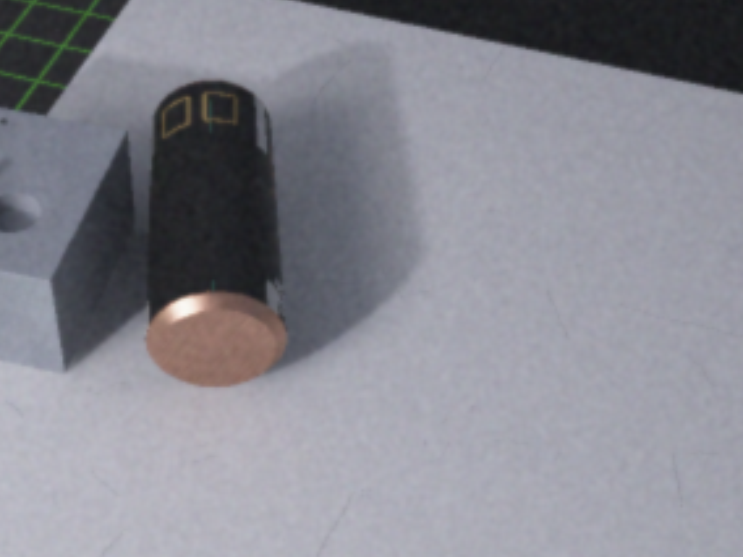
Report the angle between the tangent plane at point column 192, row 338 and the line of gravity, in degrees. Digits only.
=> 0
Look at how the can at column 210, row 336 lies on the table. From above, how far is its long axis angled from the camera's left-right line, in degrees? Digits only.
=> 84
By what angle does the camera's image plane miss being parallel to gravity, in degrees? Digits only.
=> 46
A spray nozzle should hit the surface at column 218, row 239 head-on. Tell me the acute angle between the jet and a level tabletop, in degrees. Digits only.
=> 87
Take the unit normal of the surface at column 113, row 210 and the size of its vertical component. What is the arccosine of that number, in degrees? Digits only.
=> 90
